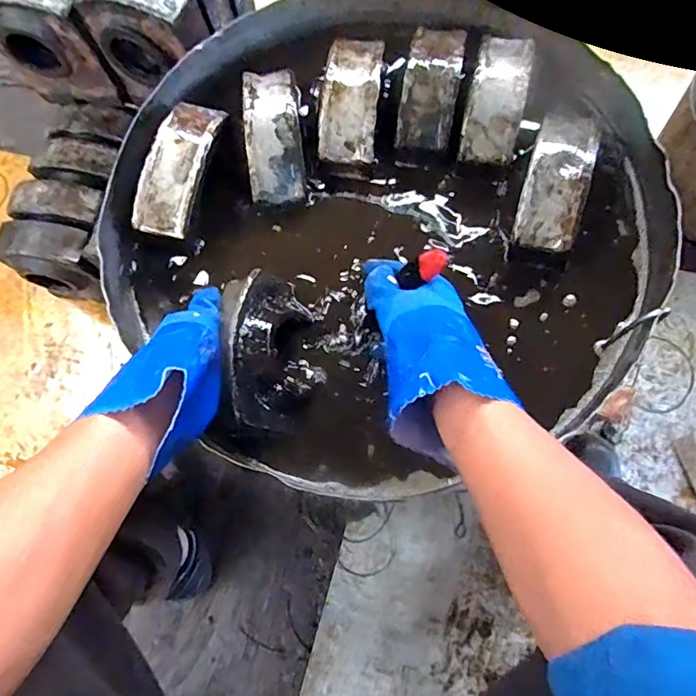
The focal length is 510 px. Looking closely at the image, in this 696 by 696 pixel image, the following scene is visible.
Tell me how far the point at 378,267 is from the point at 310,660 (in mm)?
591

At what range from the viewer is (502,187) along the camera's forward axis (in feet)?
1.86

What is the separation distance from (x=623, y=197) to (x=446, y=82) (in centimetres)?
22.9

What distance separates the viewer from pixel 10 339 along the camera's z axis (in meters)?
0.96

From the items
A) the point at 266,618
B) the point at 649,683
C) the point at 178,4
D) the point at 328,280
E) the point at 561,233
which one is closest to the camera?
the point at 649,683

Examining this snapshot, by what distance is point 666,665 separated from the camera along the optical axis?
0.19m

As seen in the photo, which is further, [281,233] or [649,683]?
[281,233]

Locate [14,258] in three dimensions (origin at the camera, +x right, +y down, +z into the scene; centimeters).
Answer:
(-53.6, -14.4, 81.6)

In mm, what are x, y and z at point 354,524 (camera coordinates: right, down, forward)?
(10, 272, 784)

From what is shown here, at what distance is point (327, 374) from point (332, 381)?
10mm

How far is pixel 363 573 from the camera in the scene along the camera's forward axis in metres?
0.77

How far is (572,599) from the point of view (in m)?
0.24

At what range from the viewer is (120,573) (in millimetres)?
487

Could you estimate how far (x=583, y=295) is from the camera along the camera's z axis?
0.53 meters

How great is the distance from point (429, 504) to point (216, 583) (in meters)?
0.35

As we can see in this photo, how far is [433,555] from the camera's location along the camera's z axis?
0.77 meters

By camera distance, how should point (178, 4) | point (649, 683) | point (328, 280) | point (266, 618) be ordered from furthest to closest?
point (266, 618) > point (178, 4) > point (328, 280) > point (649, 683)

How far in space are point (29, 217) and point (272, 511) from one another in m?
0.61

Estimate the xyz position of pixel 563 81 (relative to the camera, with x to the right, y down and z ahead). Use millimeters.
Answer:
(241, -298, 568)

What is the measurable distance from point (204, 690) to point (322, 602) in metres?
0.21

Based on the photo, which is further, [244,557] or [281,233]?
[244,557]

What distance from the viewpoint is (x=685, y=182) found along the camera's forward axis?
80.8 cm

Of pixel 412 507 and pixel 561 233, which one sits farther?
pixel 412 507
